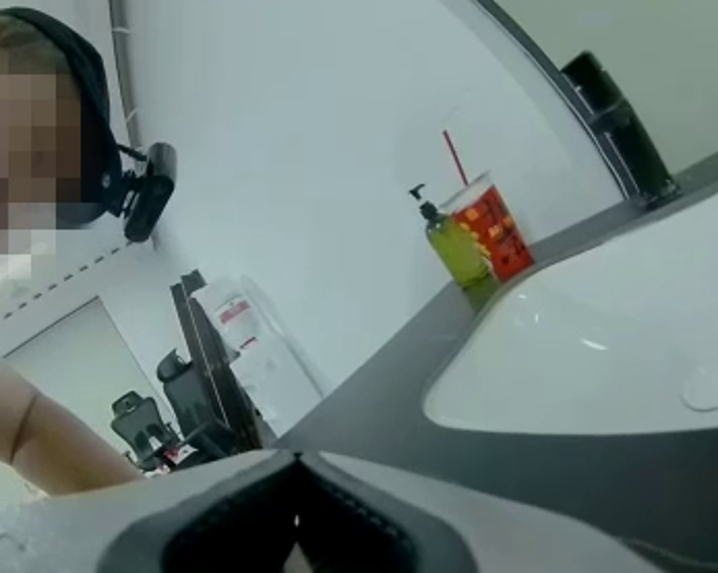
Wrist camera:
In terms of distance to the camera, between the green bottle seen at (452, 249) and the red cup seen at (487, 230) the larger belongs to the green bottle.
